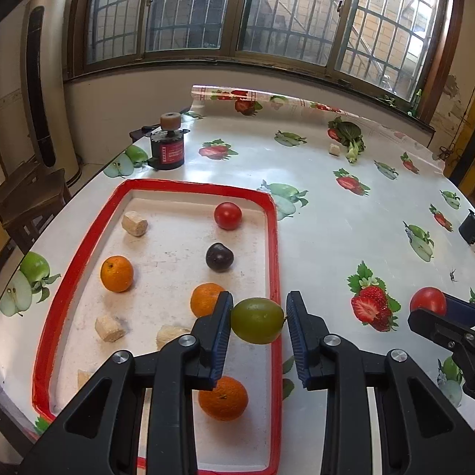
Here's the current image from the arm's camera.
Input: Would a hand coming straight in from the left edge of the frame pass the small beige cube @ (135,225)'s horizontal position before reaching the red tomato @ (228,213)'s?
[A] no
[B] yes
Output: [B]
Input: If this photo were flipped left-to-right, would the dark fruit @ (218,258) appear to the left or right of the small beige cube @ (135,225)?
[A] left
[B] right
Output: [A]
